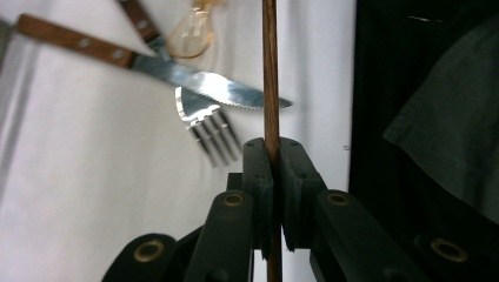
Operator: How wide is the fork at (203, 118), so I know how far to open the claw? [inches] A rough figure will do.
Robot: 1 inch
Operator: Give me the range from the camera to the fork at (203, 118). [inches] A rough figure will do.
Robot: 6 inches
